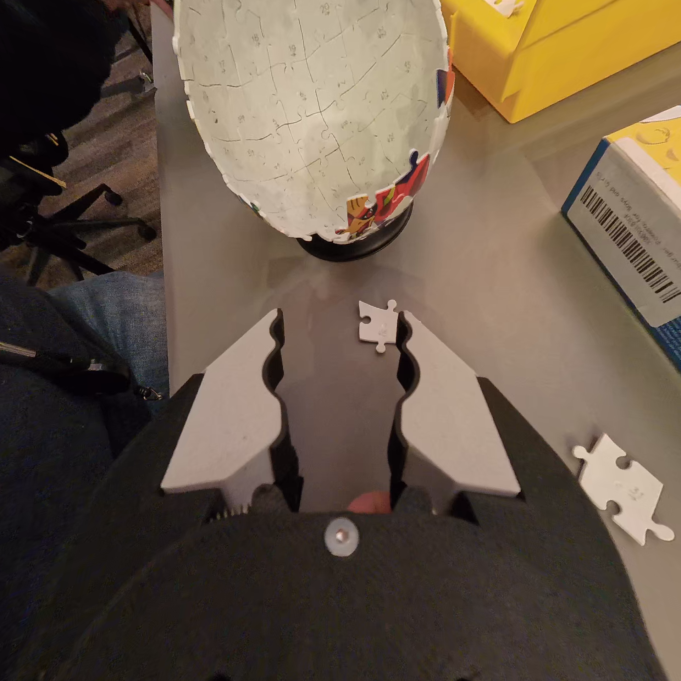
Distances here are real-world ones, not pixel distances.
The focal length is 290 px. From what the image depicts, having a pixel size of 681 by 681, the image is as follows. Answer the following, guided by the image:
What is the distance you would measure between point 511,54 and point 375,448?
22.6cm

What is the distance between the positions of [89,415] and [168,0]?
0.30 meters

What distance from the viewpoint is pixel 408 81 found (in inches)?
5.46

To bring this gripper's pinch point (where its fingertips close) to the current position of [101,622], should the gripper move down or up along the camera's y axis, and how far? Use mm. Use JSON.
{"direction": "down", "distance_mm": 55}

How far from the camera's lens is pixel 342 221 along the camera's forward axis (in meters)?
0.16

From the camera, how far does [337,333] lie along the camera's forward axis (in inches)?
7.31

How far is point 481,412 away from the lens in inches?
3.11

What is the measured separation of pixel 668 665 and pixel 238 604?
0.17m

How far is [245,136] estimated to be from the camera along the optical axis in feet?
0.53

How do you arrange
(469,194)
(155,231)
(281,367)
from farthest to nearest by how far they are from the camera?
(155,231)
(469,194)
(281,367)

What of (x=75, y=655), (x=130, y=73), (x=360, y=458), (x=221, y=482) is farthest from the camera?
(x=130, y=73)

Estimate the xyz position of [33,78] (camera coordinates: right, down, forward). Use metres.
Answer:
(-0.254, -0.217, 0.236)

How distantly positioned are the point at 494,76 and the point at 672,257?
0.464 feet

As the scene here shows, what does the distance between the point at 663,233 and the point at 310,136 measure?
0.18m

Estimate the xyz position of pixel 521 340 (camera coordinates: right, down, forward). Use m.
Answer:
(0.099, 0.000, 0.156)

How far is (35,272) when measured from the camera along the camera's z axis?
1314 mm

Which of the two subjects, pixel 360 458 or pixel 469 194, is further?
pixel 469 194

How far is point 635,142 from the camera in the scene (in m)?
0.12

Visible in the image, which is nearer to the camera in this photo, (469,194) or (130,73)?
(469,194)

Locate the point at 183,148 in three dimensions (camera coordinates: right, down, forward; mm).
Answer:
(-162, -197, 294)

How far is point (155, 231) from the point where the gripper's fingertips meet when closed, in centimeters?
157.2

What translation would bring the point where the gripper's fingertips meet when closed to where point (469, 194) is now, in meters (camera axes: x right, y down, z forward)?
(0.086, -0.084, 0.040)

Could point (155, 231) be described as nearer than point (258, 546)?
No

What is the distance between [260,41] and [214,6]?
24 mm

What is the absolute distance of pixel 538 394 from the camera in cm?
14.6

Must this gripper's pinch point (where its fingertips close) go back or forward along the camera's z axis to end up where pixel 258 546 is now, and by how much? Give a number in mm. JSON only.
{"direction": "back", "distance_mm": 104}

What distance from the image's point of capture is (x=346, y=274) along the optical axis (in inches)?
7.79
